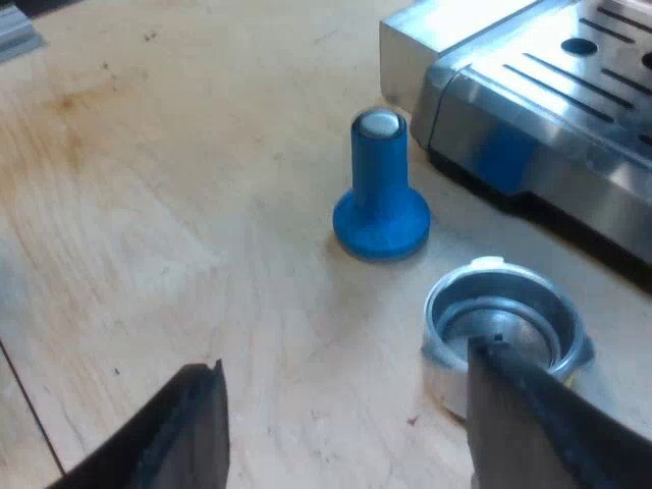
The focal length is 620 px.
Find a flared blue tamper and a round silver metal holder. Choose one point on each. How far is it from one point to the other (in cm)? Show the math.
Flared blue tamper: at (380, 194), depth ≈ 29.3 cm
Round silver metal holder: at (505, 316), depth ≈ 26.4 cm
Difference in the image plane ≈ 7.5 cm
Depth difference = 29.3 - 26.4 = 2.9 cm
Distance = sqrt(difference in the image plane^2 + depth difference^2) = sqrt(7.5^2 + 2.9^2) = 8.0 cm
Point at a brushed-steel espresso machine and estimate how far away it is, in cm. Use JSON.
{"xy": [530, 112], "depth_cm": 29.5}
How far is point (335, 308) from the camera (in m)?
0.298
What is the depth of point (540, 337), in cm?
25.5
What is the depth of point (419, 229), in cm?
30.8
